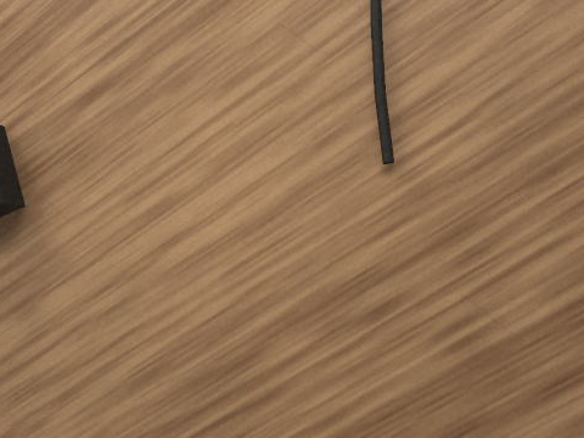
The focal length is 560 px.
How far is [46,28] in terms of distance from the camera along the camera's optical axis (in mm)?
392

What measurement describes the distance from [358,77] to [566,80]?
0.376 feet

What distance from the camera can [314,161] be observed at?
1.131ft

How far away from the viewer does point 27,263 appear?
38.1 centimetres

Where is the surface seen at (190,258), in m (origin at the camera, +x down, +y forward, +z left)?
(0.026, 0.356, 0.066)

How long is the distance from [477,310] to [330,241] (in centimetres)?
9.1

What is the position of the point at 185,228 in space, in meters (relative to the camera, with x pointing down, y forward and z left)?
(0.006, 0.359, 0.069)

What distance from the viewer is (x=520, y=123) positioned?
32.2 cm

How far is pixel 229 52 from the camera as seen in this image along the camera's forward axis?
14.24 inches

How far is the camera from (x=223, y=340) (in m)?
0.348

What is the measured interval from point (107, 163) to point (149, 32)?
94mm

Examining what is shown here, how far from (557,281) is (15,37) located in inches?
15.57

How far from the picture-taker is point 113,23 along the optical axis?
0.381 metres

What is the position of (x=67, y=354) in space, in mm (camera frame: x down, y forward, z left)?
(92, 369, 153)

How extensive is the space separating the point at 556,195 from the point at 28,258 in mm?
339

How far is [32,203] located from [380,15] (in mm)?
266

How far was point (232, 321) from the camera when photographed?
0.347m

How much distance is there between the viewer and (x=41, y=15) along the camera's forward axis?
1.293ft
